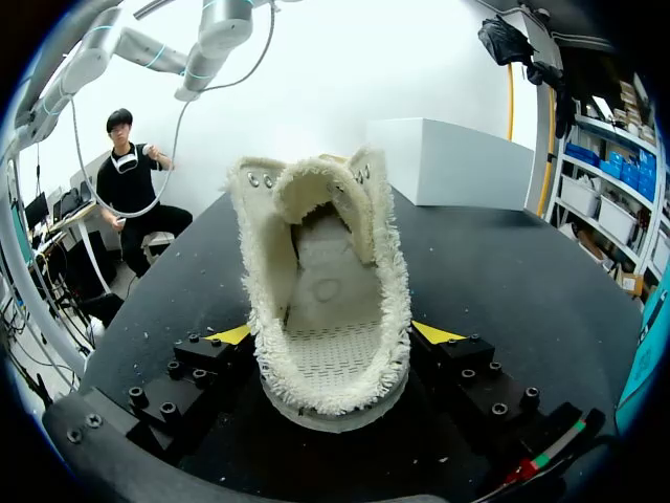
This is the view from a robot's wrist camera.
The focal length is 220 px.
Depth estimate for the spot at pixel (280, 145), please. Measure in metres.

1.299 m

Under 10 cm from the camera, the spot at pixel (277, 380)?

Yes

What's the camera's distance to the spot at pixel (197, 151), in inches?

48.4 in

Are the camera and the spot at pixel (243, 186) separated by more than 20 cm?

No

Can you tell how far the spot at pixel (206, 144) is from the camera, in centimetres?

121.5 cm

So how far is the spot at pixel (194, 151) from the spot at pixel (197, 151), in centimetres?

2.8 cm

